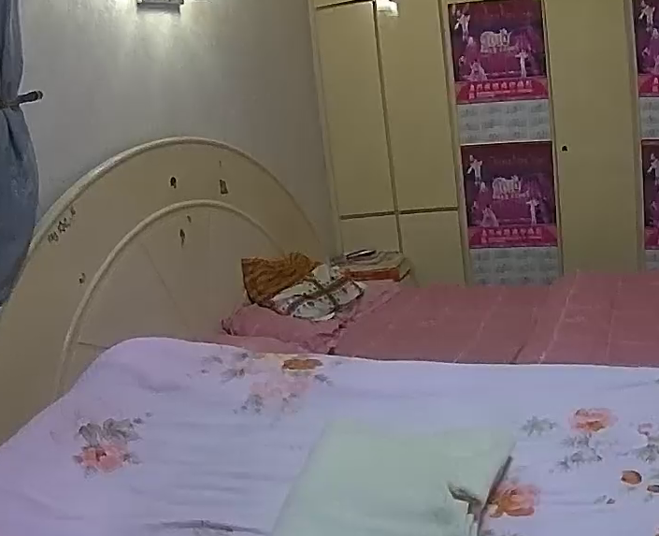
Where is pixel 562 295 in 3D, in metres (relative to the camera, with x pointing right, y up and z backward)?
(0.712, -0.072, -2.062)

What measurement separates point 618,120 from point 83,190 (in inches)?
77.50

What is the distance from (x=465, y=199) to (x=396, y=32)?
770 millimetres

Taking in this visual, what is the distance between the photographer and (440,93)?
109.61 inches

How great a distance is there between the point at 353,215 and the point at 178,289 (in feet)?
3.960

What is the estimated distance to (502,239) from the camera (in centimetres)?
283.0

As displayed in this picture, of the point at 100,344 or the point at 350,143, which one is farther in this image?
the point at 350,143

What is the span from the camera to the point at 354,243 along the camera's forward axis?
305.3 cm

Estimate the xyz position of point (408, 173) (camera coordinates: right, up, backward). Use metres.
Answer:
(0.317, 0.400, -2.907)

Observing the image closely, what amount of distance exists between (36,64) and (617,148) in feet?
6.859

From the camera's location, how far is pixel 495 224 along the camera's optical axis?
282.5cm

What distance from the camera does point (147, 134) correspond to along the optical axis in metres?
1.980

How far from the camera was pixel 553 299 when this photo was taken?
2.025m

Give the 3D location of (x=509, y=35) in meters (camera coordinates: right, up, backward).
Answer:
(0.667, 0.960, -2.628)

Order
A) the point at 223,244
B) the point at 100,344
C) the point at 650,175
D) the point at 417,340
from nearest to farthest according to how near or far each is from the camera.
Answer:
1. the point at 100,344
2. the point at 417,340
3. the point at 223,244
4. the point at 650,175

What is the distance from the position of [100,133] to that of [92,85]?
135 millimetres

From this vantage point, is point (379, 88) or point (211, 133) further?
point (379, 88)

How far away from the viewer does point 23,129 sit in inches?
57.34

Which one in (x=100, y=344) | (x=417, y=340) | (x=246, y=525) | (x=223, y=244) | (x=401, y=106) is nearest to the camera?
(x=246, y=525)

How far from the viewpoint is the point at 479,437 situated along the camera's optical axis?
0.731 meters

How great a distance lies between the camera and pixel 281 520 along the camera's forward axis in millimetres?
638

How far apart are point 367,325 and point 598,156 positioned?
1.219 m

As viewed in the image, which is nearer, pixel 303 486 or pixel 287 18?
pixel 303 486
